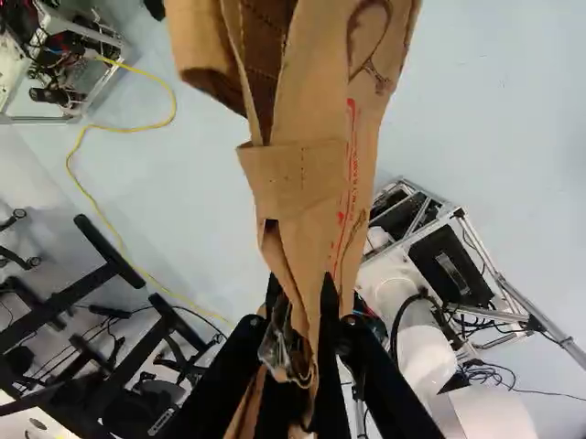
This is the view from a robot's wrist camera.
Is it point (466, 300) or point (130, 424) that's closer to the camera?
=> point (466, 300)
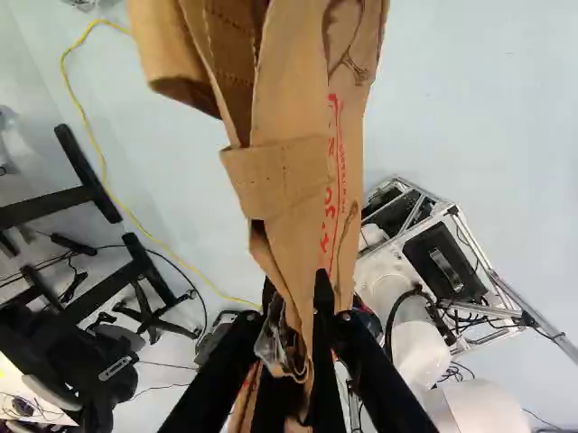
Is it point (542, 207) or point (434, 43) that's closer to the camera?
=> point (434, 43)
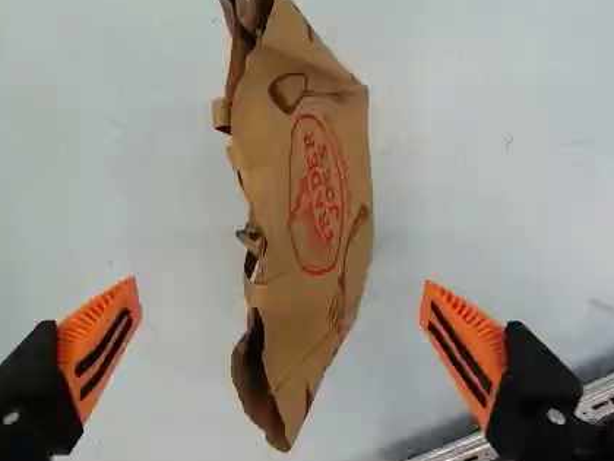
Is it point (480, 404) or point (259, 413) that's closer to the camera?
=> point (480, 404)
